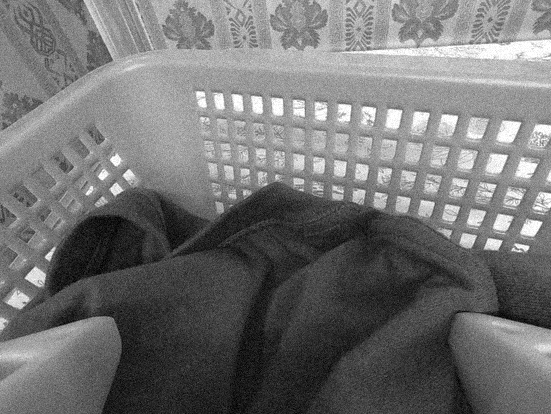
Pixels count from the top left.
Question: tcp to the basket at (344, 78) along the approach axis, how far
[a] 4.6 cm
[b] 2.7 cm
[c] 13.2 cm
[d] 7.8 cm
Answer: d

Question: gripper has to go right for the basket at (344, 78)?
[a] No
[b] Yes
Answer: b

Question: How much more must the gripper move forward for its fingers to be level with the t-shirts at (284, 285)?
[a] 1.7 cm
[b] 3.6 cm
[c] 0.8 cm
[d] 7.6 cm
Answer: b

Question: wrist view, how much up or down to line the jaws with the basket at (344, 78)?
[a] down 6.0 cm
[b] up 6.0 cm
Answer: b

